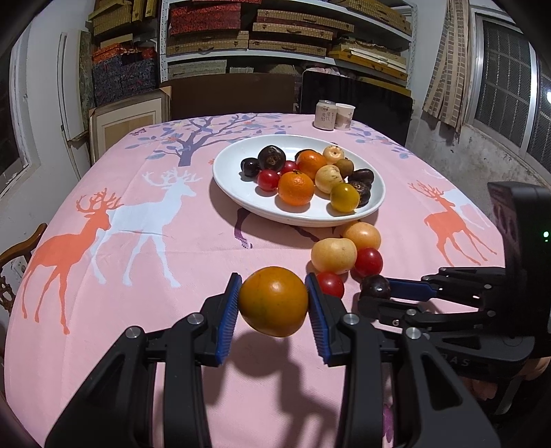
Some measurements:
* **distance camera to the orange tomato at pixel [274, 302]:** 94 millimetres
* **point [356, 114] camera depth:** 1303 millimetres
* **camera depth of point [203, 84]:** 1088 millimetres
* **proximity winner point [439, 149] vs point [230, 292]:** point [230, 292]
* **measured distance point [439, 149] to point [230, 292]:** 1849 millimetres
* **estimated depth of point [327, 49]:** 1086 millimetres
